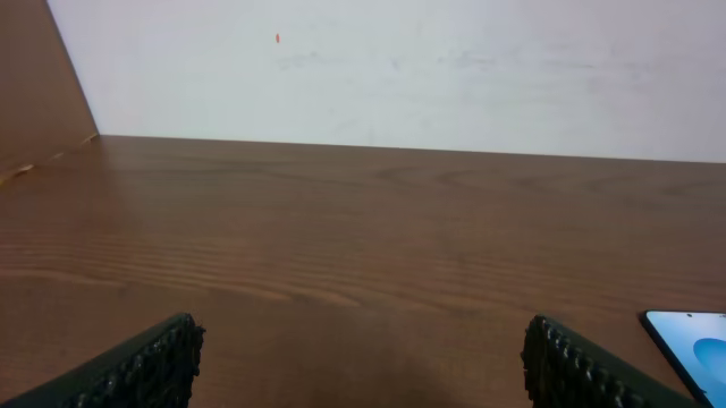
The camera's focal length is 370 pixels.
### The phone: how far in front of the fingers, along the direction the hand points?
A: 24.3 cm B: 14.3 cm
B

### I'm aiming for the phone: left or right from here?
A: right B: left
A

